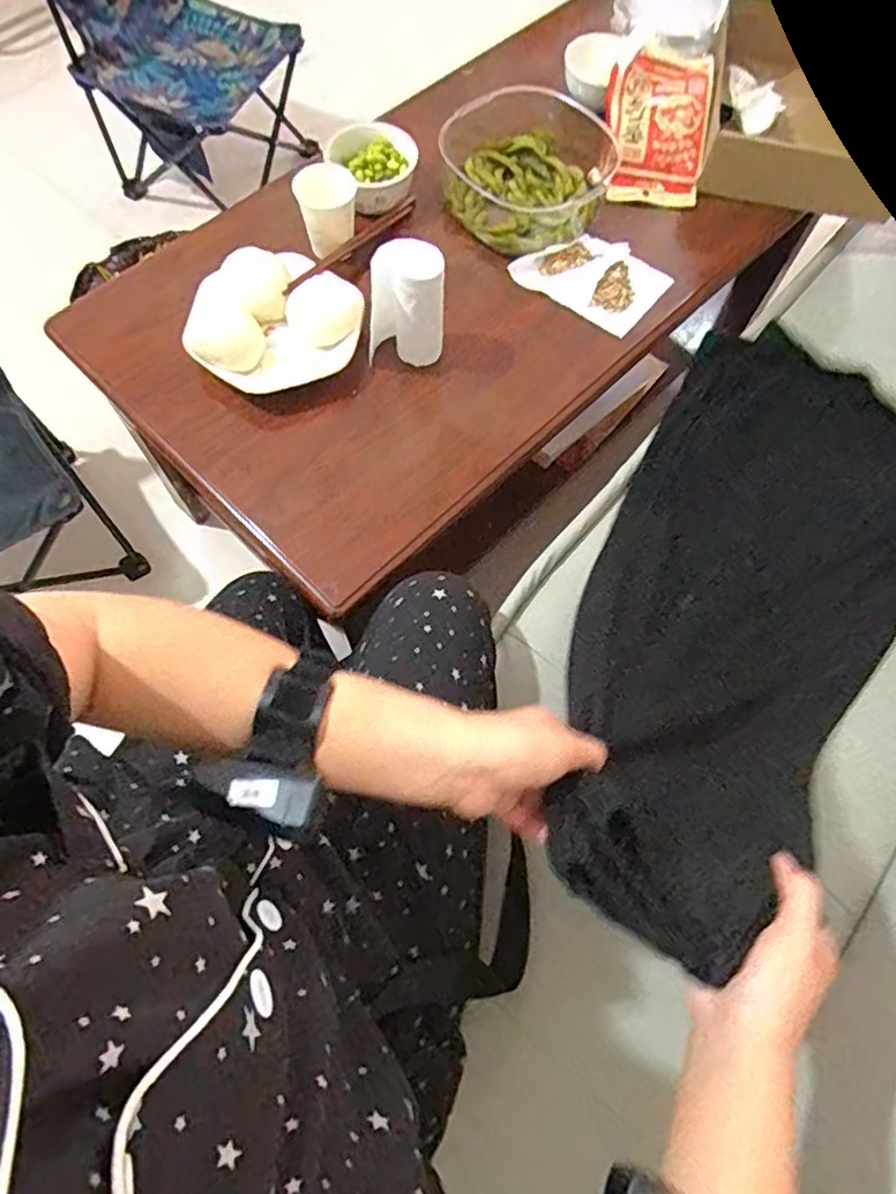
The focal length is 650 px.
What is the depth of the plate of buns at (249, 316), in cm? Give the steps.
Endpoints: (185, 323), (363, 323)
Actual span ~ 20.6 cm
Span in the image = 363 - 185 = 178 px
Depth = focal length * actual span / span in the image = 650 * 20.6 / 178 = 75.2 cm
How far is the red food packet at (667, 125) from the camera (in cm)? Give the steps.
Endpoints: (651, 42), (628, 204)
Actual span ~ 21.9 cm
Span in the image = sqrt((651 - 628)**2 + (204 - 42)**2) = 164 px
Depth = focal length * actual span / span in the image = 650 * 21.9 / 164 = 86.8 cm
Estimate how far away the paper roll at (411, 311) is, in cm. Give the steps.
Endpoints: (411, 237), (409, 366)
Actual span ~ 14.2 cm
Span in the image = sqrt((411 - 409)**2 + (366 - 237)**2) = 129 px
Depth = focal length * actual span / span in the image = 650 * 14.2 / 129 = 71.6 cm
